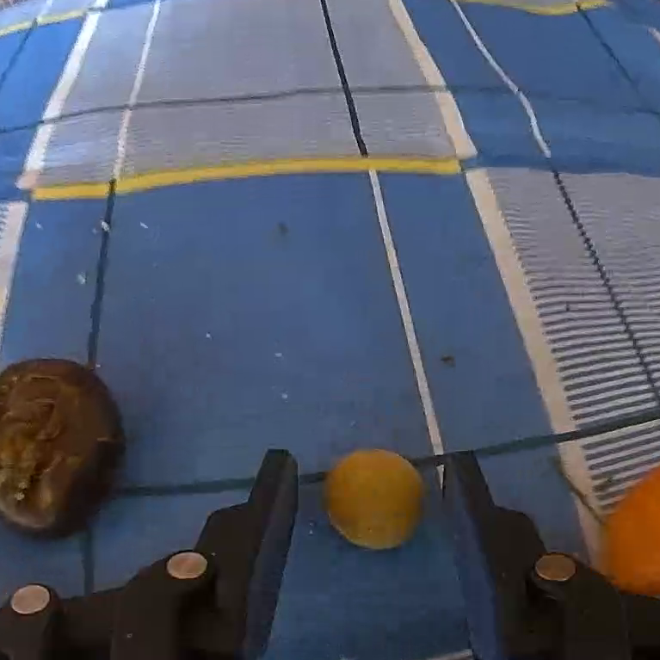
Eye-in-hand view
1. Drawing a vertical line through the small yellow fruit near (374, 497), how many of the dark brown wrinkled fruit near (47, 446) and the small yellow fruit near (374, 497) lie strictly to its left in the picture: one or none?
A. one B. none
A
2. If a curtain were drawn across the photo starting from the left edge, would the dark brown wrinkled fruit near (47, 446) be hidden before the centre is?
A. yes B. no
A
